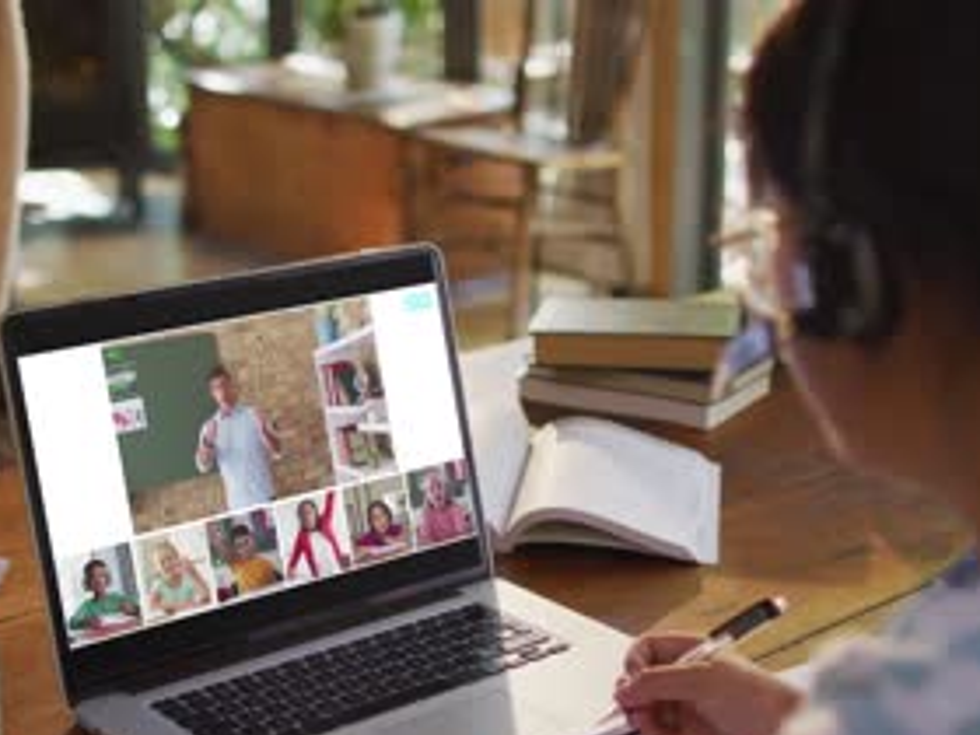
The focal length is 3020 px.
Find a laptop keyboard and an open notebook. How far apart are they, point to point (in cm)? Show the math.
Laptop keyboard: at (355, 680), depth ≈ 167.9 cm
Open notebook: at (586, 477), depth ≈ 194.3 cm
Difference in the image plane ≈ 17.5 cm
Depth difference = 194.3 − 167.9 = 26.4 cm
Distance = √(difference in the image plane² + depth difference²) = √(17.5² + 26.4²) = 31.7 cm
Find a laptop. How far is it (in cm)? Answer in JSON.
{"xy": [288, 554], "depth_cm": 172.0}
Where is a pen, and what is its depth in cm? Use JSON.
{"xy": [726, 635], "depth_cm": 170.8}
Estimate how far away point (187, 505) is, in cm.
167.6
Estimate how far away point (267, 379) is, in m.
1.709
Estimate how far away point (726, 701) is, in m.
1.588
